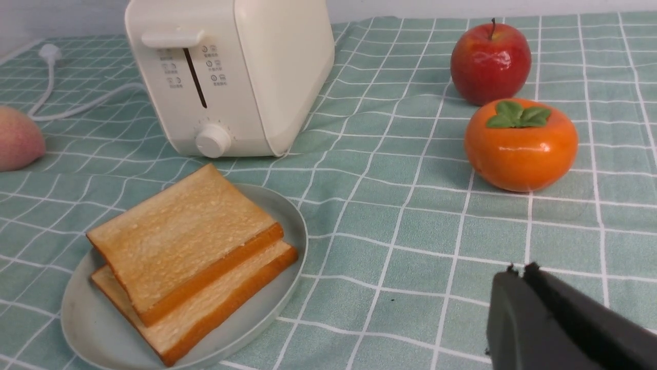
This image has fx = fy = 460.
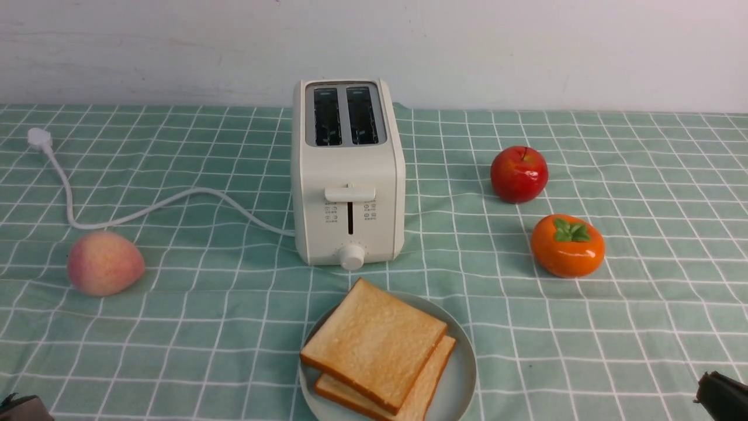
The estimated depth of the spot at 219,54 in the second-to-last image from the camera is 39.1 cm.
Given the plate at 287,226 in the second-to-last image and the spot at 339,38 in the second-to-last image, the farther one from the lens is the spot at 339,38 in the second-to-last image.
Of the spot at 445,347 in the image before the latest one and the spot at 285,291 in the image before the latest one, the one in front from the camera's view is the spot at 445,347 in the image before the latest one.
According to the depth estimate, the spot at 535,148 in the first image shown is 34.1 cm from the camera.
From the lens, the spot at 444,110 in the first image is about 49.0 cm away.
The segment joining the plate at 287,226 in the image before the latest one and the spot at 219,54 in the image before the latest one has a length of 15.5 cm.
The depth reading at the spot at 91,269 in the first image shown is 37.3 cm.
